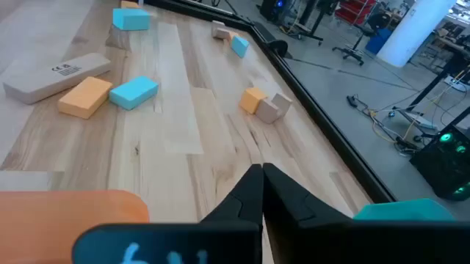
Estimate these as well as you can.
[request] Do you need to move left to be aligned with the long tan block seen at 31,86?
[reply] Yep.
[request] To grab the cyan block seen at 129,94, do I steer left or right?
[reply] Left.
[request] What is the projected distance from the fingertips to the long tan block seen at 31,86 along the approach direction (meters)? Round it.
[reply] 0.16 m.
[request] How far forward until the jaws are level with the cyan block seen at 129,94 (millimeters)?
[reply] 195 mm.
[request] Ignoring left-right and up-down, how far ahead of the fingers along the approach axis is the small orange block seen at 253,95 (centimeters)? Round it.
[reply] 28 cm.
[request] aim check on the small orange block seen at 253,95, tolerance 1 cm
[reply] Nope.
